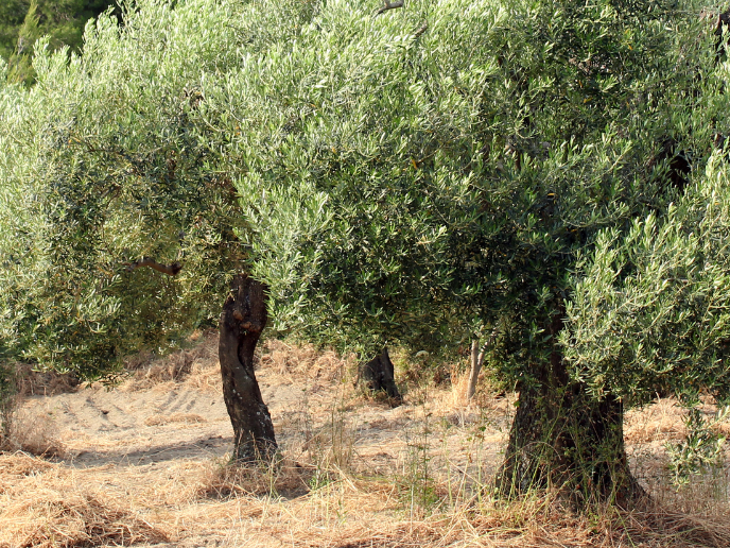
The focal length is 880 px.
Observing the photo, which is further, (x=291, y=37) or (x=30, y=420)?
(x=30, y=420)

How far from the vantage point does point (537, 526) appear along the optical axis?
8963mm

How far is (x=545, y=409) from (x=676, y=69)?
352 cm

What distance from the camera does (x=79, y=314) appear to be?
9.76 m

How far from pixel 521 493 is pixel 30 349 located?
18.4 ft

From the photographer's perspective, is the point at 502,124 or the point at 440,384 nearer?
the point at 502,124

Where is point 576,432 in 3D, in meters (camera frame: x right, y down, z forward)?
(2.07, 1.55, 8.96)

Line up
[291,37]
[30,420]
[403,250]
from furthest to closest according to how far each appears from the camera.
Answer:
[30,420]
[291,37]
[403,250]

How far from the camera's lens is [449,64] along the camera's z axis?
7.91 m

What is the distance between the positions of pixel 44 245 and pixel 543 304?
5180 millimetres

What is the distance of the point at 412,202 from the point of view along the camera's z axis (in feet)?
24.5

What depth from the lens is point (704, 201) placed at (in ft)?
24.2

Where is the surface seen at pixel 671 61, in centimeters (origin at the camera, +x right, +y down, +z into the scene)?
(279, -195, 819)

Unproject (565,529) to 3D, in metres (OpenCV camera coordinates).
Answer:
(1.95, 2.50, 9.01)

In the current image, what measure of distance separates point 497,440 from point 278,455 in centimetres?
428

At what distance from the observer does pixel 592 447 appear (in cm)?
914

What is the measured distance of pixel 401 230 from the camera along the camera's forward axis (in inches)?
292

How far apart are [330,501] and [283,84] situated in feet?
16.0

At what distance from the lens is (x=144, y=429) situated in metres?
18.5

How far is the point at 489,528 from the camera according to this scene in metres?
9.15

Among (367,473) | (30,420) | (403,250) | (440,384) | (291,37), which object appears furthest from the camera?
(440,384)

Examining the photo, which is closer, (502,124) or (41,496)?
(502,124)

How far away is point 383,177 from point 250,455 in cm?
583
